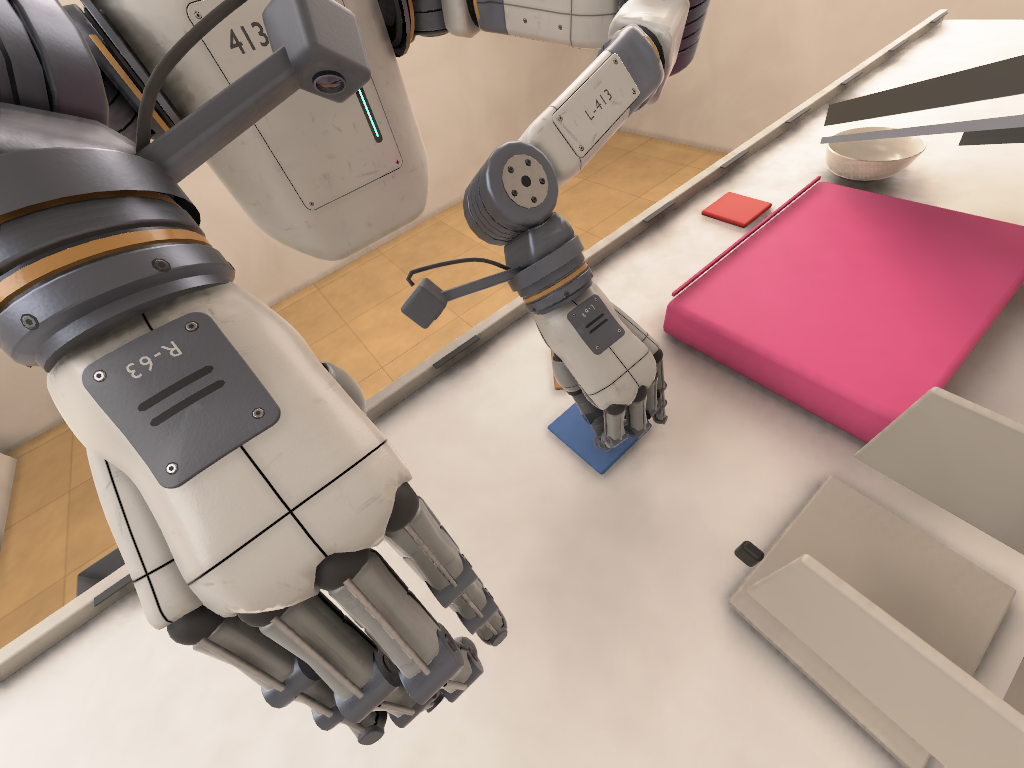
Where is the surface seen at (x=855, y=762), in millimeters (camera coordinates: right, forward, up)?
(216, 237, -239)

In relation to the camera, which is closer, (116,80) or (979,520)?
(979,520)

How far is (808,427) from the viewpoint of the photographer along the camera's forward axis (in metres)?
0.37

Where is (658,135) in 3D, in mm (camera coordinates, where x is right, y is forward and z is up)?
(1042, 2678, 1768)

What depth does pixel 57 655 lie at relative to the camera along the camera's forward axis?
36.5cm

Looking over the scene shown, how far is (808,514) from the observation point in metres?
0.32

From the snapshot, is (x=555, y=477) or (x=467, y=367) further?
(x=467, y=367)

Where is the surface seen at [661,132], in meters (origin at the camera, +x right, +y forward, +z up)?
(1.052, 2.649, 1.770)

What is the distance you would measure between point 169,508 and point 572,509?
315 mm

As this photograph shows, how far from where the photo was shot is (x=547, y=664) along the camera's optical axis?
0.966 ft

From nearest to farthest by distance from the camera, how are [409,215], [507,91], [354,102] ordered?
[354,102], [409,215], [507,91]

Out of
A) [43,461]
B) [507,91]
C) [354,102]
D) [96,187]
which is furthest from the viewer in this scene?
[507,91]

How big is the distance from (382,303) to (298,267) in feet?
2.04

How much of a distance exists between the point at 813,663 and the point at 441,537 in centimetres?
29.8

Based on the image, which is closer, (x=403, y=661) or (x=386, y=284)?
(x=403, y=661)

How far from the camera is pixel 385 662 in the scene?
12.4 cm

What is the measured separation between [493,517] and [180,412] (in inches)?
12.03

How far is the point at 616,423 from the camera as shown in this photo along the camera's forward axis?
30.7 cm

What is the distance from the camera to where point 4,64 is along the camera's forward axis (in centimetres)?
9.9

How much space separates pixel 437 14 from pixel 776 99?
2.50 metres

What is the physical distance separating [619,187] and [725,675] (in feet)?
8.55

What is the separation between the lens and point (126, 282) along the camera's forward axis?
0.10 meters

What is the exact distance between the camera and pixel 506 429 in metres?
0.43
